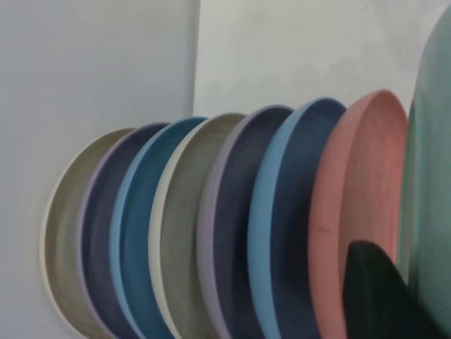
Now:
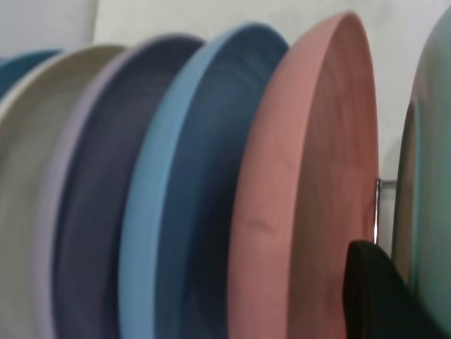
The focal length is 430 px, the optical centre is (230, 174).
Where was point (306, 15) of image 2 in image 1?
[360, 60]
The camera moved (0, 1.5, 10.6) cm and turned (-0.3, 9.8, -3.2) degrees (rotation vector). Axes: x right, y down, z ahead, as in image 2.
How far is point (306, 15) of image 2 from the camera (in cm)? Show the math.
Same point in image 1: (360, 60)
Lens distortion: small
Corrected for the turn = (360, 60) rotated by (0.3, -9.8, 3.2) degrees = (289, 67)
Shift in y = 67 - 15 = 52 px
Pixels from centre = 67 - 174 = -107 px
Depth = (focal length * move down - pixels from centre * move ahead) / shift = (430 * 1.5 - (-107) * 10.6) / 52 = (645 - (-1134.2)) / 52 = 1779.2 / 52 = 34.2 cm
